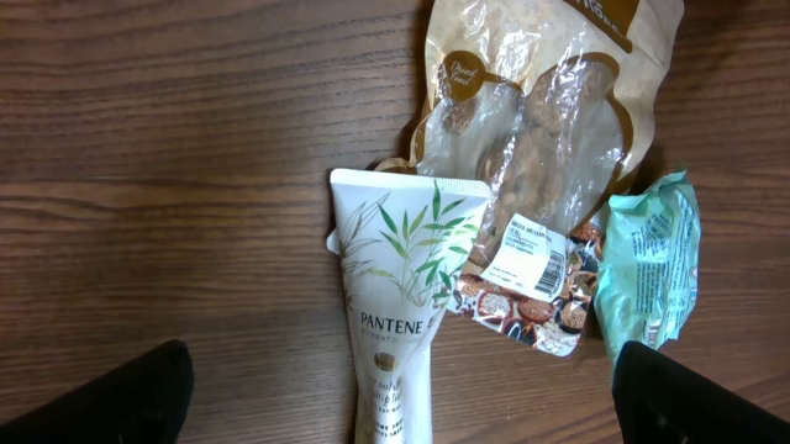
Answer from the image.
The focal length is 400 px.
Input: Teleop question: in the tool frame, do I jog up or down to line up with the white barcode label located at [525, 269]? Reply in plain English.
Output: To aim directly at the white barcode label located at [525, 269], the end effector must shift, in its own frame, down.
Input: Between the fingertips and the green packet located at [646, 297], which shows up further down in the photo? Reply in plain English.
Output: The fingertips are further down in the photo.
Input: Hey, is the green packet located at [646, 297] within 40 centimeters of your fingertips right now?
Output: yes
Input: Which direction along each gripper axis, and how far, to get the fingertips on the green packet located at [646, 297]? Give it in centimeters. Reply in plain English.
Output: Using the gripper's own axes, the move from the fingertips to the green packet located at [646, 297] is 15.1 centimeters to the right, 7.6 centimeters down and 12.6 centimeters forward.
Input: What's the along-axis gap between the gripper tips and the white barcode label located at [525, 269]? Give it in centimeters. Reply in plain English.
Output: Counting only the direction the gripper points, the white barcode label located at [525, 269] is ahead of the jaw tips by 11.4 centimeters.
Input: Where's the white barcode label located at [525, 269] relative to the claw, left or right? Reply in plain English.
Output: To center on the white barcode label located at [525, 269], the arm must translate right.
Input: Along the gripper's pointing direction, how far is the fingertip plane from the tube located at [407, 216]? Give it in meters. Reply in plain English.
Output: In the pointing direction, the distance still to close between the jaws and the tube located at [407, 216] is 0.108 meters.
